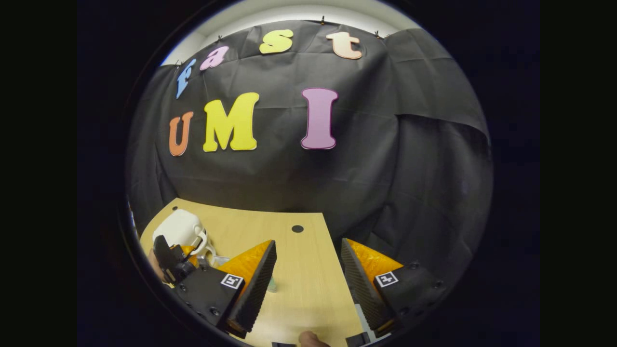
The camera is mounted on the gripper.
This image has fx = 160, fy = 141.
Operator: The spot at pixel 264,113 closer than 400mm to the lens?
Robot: No.
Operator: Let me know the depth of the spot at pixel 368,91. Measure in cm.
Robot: Approximately 66.3cm.
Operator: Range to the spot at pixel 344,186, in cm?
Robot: Approximately 83.4cm.
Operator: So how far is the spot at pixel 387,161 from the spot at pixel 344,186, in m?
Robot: Approximately 0.300m.
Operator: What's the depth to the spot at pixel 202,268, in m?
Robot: Approximately 0.072m.
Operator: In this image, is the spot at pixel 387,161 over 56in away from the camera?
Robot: No.
